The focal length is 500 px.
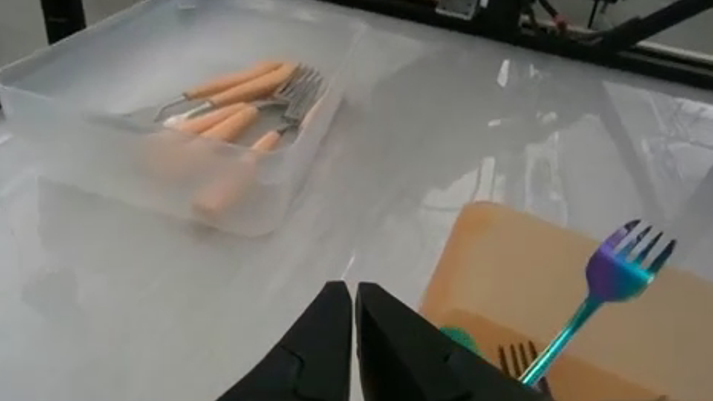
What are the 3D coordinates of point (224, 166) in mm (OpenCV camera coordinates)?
(-76, -20, 279)

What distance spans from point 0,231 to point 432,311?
0.813 ft

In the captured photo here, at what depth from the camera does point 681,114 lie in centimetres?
56.3

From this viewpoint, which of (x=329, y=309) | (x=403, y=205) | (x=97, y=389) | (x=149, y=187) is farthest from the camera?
(x=403, y=205)

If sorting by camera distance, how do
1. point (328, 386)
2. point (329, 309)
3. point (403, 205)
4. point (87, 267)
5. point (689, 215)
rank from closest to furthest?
point (328, 386)
point (329, 309)
point (87, 267)
point (403, 205)
point (689, 215)

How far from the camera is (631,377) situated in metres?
0.263

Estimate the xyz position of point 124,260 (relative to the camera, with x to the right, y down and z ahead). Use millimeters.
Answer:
(-130, 34, 265)

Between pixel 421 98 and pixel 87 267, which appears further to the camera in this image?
pixel 421 98

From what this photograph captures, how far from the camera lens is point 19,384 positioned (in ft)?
0.652

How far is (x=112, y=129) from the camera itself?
0.909 feet

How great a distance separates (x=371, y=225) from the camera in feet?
1.074

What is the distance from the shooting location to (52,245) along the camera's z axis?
263mm

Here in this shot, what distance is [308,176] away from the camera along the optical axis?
1.172 ft

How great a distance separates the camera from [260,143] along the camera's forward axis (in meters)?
0.374

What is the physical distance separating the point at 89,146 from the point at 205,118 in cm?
10.7

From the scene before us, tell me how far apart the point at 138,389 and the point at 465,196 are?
25.4 cm

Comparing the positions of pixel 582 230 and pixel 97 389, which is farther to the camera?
pixel 582 230

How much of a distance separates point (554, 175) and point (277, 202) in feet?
0.788

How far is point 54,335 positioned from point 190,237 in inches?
3.60

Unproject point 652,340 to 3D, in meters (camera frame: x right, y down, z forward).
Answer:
(0.155, 0.074, 0.274)

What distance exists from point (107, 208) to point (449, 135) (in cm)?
28.4

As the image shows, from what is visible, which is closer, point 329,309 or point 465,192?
point 329,309

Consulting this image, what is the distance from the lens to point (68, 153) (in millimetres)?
295
